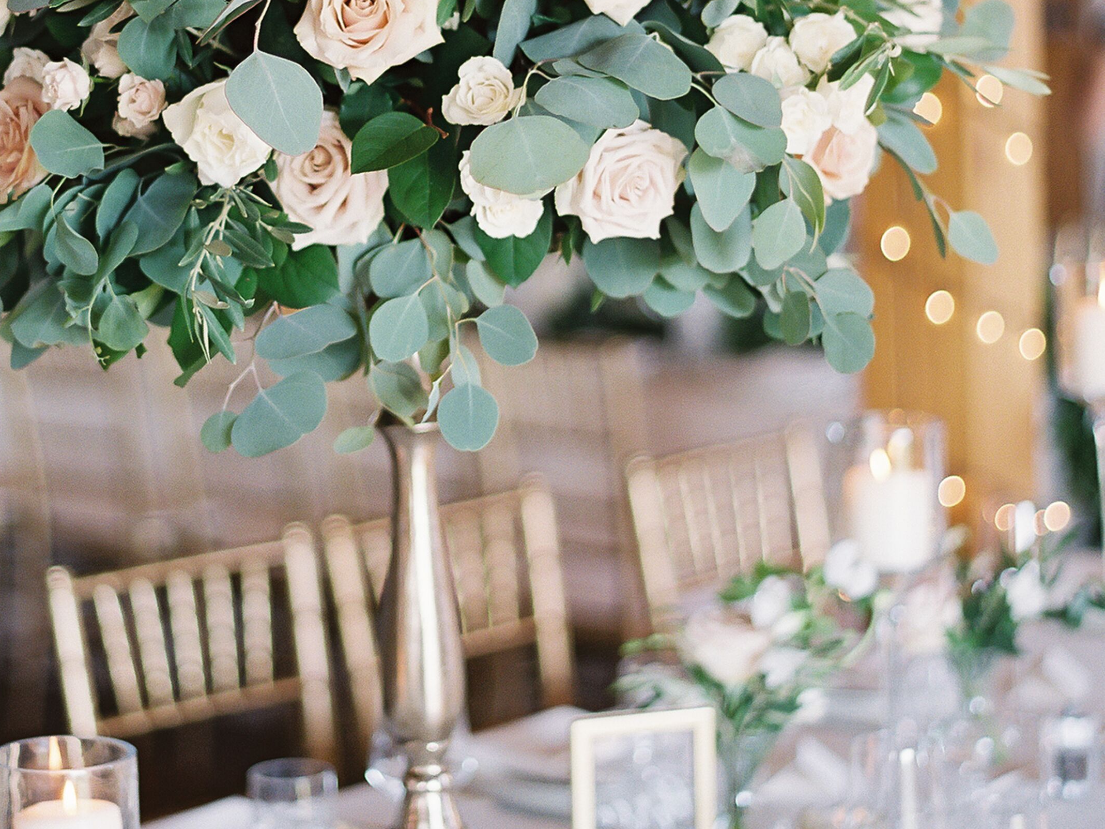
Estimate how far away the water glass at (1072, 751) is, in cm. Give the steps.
Edge pixels: (1069, 712), (1069, 799)
Real size ≈ 8.4 cm
Apparent size = 799 − 712 = 87 px
Focal length ≈ 2150 px
Depth = focal length × real size / apparent size = 2150 × 8.4 / 87 = 207.6 cm
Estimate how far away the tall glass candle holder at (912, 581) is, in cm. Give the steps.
Edge pixels: (892, 409), (920, 725)
Real size ≈ 29.7 cm
Apparent size = √((920 − 892)² + (725 − 409)²) = 317 px
Depth = focal length × real size / apparent size = 2150 × 29.7 / 317 = 201.4 cm
